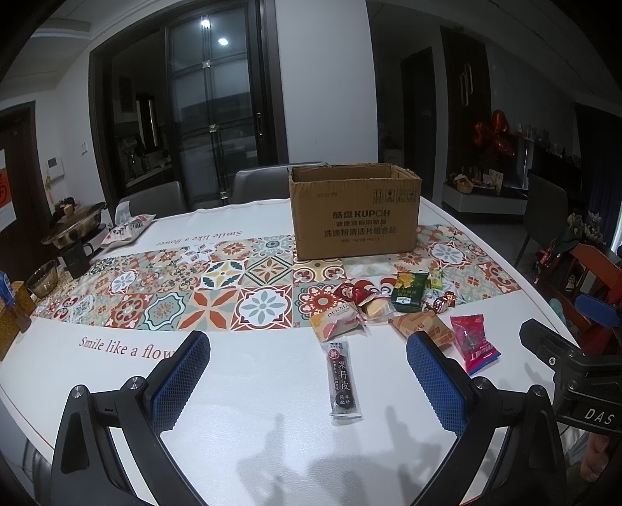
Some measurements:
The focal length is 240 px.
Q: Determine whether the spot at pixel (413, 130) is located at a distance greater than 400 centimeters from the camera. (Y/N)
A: N.
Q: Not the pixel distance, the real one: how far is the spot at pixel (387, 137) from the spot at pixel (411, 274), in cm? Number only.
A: 382.2
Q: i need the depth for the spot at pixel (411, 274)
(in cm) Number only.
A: 35.9
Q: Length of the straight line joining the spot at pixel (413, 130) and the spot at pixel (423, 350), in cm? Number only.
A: 364.8
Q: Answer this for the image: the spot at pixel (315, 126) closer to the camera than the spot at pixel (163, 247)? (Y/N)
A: N.
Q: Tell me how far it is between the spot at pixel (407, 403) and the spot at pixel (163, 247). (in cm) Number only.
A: 65.7
